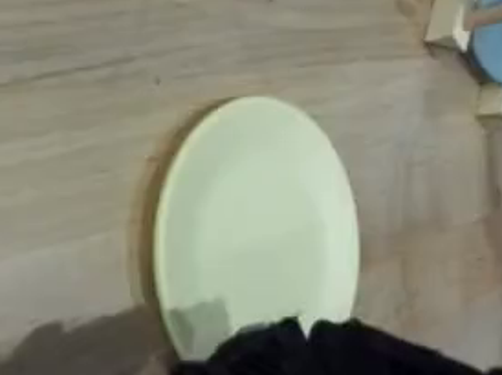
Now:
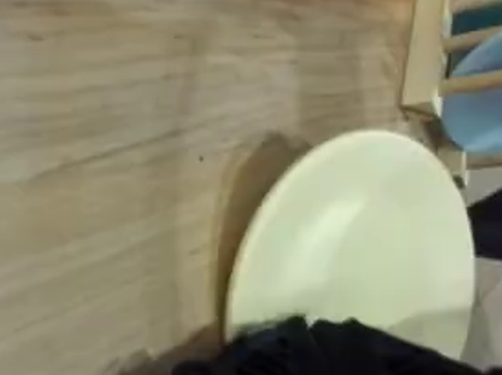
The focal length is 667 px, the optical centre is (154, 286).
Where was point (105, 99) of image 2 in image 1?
[53, 30]
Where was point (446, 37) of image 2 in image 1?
out of view
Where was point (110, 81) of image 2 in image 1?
[59, 15]
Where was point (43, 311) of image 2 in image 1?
out of view
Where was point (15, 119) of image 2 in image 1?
out of view
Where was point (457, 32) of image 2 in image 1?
out of view
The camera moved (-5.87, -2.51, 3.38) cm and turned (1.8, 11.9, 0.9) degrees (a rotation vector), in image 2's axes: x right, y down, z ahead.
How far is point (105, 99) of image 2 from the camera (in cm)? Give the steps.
Same point in image 1: (53, 30)
Lens distortion: small
Corrected for the turn = (53, 30) rotated by (-1.8, -11.9, -0.9) degrees = (-98, 43)
Disparity in x = -98 − 105 = -203 px
Pixels from centre = -98 − 154 = -252 px
Depth = (focal length × move right − pixels from centre × move ahead) / disparity = (667 × (-5.87) − (-252) × 3.38) / (-203) = (-3915.29 − (-851.76)) / (-203) = -3063.53 / (-203) = 15.1 cm
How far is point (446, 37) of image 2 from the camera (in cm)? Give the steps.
Same point in image 1: out of view, so can't triangulate
Estimated depth ≈ 33.0 cm
